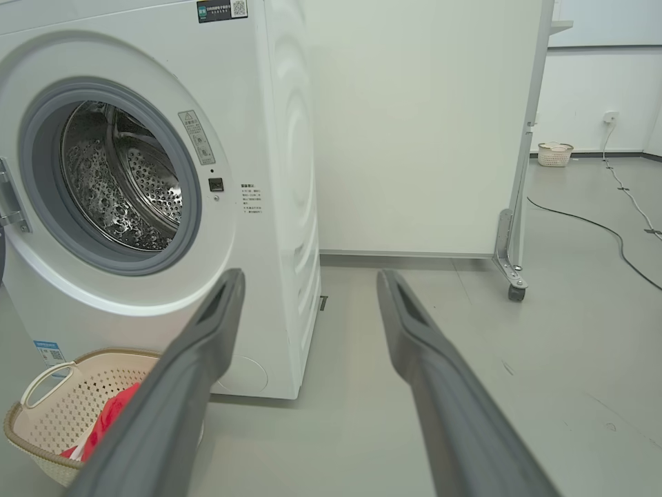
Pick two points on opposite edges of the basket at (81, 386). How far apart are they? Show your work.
True size ~ 22.4 cm
Edge pixels: (31, 457), (110, 348)
Apparent size = sqrt((110 - 31)**2 + (457 - 348)**2) = 135 px
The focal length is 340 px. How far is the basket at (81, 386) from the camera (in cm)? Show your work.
Distance = focal length * true size / apparent size = 340 * 22.4 / 135 = 56.4 cm
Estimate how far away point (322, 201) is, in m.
1.109
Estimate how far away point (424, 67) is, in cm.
88.0
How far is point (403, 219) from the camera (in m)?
1.086
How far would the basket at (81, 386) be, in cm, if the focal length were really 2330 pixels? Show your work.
Distance = focal length * true size / apparent size = 2330 * 22.4 / 135 = 386.6 cm
